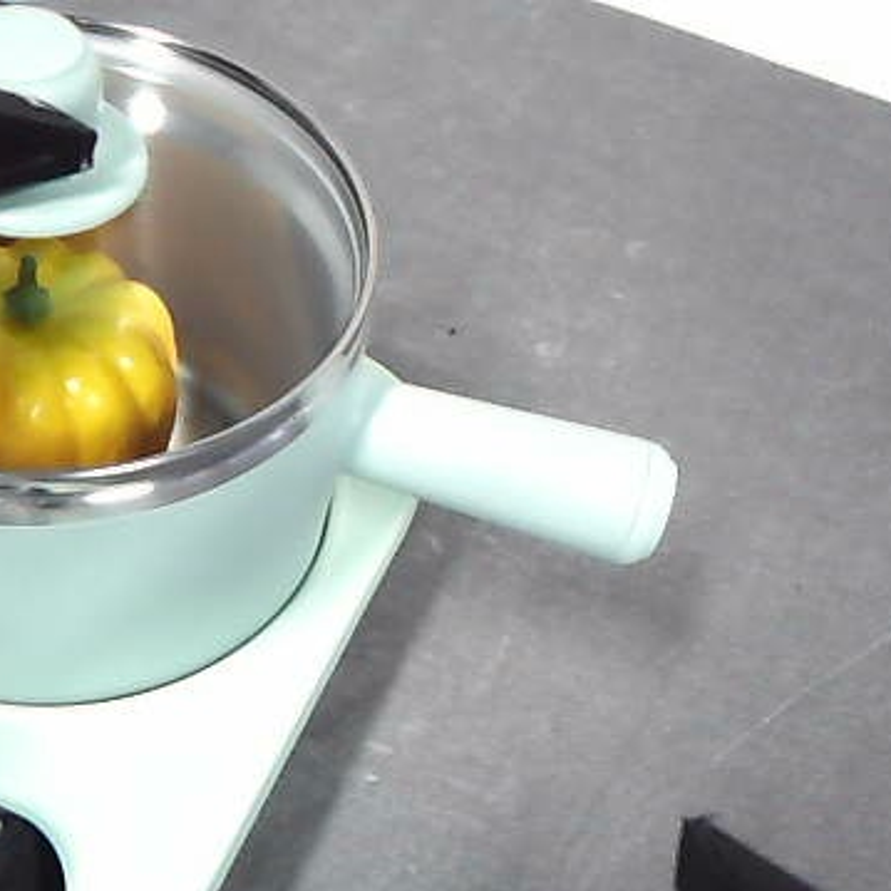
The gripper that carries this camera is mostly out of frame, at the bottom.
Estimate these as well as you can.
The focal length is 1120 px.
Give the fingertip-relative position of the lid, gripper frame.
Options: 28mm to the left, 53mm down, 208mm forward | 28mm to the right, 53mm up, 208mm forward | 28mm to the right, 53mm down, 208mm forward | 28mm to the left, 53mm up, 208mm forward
28mm to the left, 53mm up, 208mm forward
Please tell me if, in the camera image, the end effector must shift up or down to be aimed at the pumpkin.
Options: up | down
up
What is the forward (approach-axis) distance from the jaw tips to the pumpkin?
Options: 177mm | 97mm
177mm
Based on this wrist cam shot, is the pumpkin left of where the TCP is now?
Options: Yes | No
Yes
